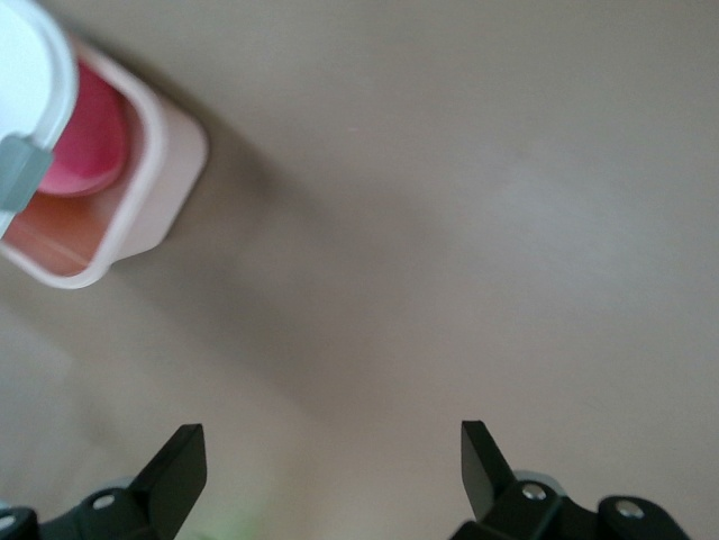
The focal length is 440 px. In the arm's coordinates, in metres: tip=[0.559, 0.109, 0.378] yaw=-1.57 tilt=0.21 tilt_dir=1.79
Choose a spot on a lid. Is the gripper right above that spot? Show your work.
Lid: pixel (38, 66)
Where the gripper would land: (413, 271)
Offset right in the picture ≈ -0.259 m
Offset up in the picture ≈ 0.187 m
Picture right, in the arm's axes = (cos(yaw), sin(yaw)) = (cos(-1.57), sin(-1.57)) = (0.001, -1.000)
Picture up, in the arm's axes = (-sin(yaw), cos(yaw)) = (1.000, 0.001)
Move = offset right × picture right + offset up × picture up = -0.259 × (0.001, -1.000) + 0.187 × (1.000, 0.001) = (0.187, 0.259) m
New position = tip + move = (0.559, 0.109) + (0.187, 0.259) = (0.746, 0.368) m
Distance to move = √(0.187² + 0.259²) = 0.319 m
Lined up (within 0.02 m)? 0.319 ≥ 0.02, so no
